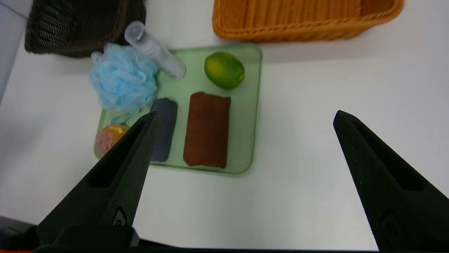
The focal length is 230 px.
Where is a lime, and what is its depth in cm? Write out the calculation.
Position in the image: (224, 70)
Edges: (209, 55), (239, 84)
Size in the image = sqrt((239 - 209)**2 + (84 - 55)**2) = 42 px
Actual size ~ 7.6 cm
Depth = focal length * actual size / size in the image = 230 * 7.6 / 42 = 41.6 cm
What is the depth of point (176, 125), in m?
0.479
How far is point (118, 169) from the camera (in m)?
0.093
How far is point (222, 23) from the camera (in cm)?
41.6
